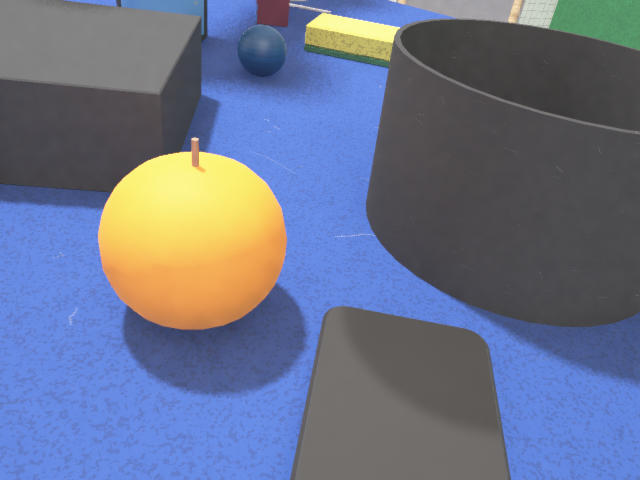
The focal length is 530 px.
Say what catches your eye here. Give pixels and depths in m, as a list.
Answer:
- ball (262, 50): 0.446 m

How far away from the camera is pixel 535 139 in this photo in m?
0.199

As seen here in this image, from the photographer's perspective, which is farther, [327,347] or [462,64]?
[462,64]

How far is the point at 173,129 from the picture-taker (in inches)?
12.00

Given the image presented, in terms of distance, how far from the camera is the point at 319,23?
1.806ft

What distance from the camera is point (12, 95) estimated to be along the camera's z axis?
0.841 feet

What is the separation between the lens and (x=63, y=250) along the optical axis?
24.5 centimetres

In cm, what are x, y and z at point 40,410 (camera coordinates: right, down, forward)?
(-9.3, 5.7, 17.7)

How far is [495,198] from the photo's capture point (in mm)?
218

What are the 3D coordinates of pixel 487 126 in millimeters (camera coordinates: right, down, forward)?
(65, -44, 207)

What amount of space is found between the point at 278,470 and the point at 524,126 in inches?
5.88

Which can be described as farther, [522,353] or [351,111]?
[351,111]

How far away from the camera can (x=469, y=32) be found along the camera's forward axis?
1.060 feet

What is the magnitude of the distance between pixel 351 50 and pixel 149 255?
16.87 inches

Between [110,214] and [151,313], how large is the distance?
0.037 meters

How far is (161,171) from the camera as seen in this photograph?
187 millimetres

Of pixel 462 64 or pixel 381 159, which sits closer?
pixel 381 159

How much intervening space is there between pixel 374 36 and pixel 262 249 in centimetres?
41.0
